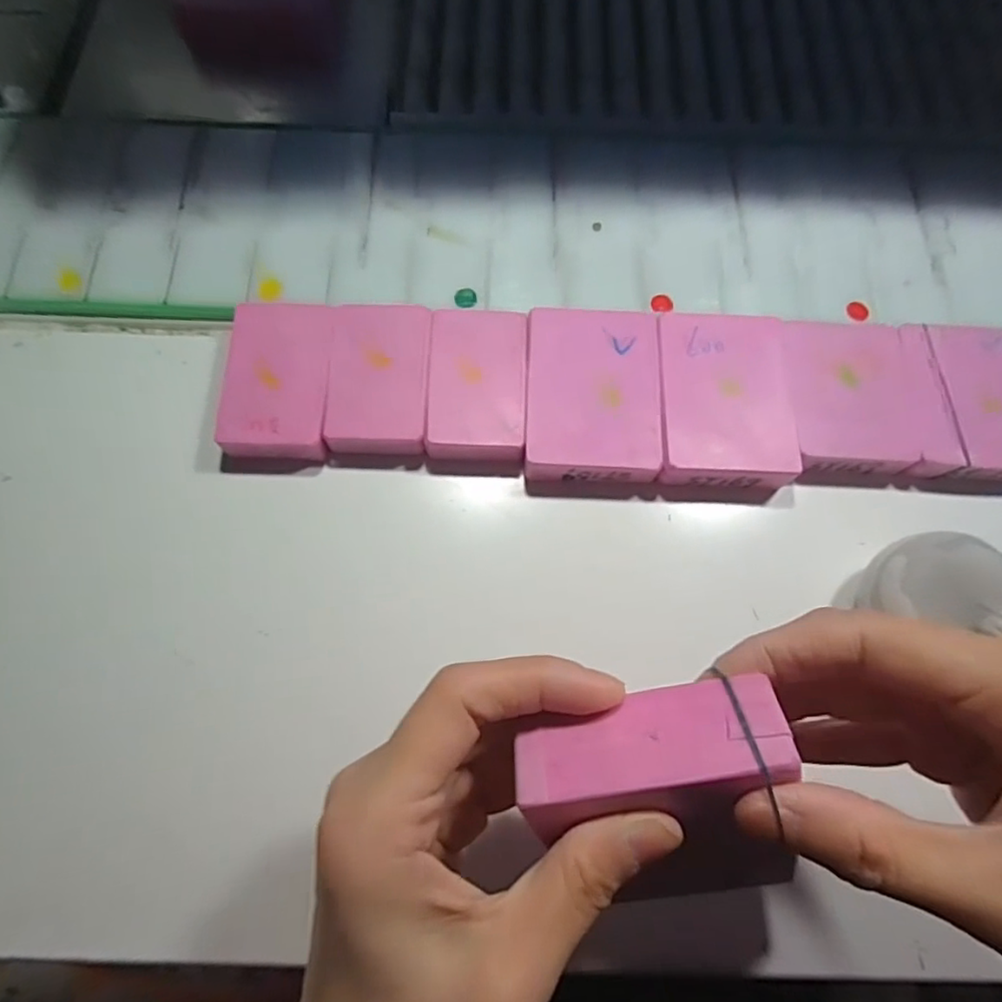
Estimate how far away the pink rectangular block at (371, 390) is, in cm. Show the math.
Endpoints: (381, 306), (372, 455)
True span ~ 6.6 cm
Span in the image = sqrt((381 - 372)**2 + (455 - 306)**2) = 149 px
Focal length ~ 610 px
Depth = focal length * true span / span in the image = 610 * 6.6 / 149 = 27.0 cm
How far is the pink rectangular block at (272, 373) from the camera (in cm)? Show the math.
Endpoints: (272, 304), (272, 458)
True span ~ 6.8 cm
Span in the image = 458 - 304 = 154 px
Depth = focal length * true span / span in the image = 610 * 6.8 / 154 = 26.9 cm
